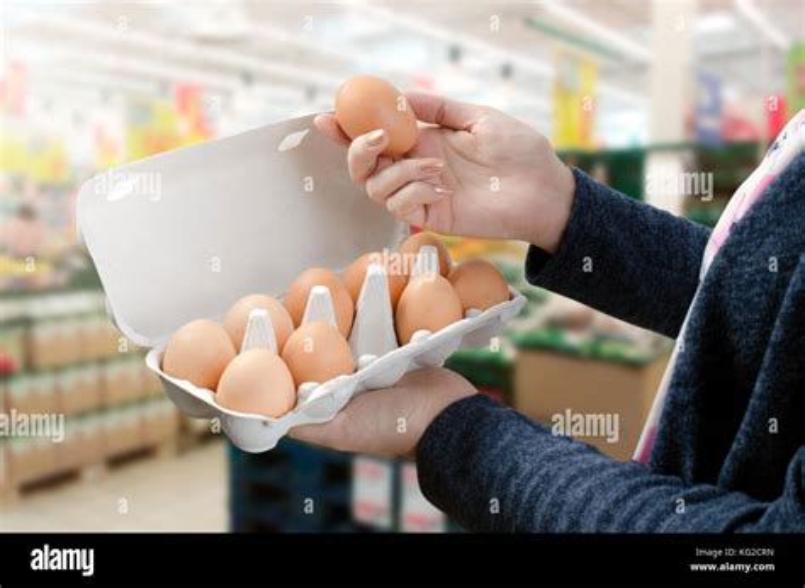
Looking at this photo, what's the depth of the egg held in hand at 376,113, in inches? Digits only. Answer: 29.3
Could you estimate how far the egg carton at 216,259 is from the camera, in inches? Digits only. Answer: 30.4
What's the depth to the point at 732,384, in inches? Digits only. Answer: 25.8
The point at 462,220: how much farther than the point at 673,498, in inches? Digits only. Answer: 6.4
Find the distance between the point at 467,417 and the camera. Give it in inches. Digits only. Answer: 28.3
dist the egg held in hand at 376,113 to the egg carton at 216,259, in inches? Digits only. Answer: 5.5
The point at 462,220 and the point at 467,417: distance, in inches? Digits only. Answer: 5.6
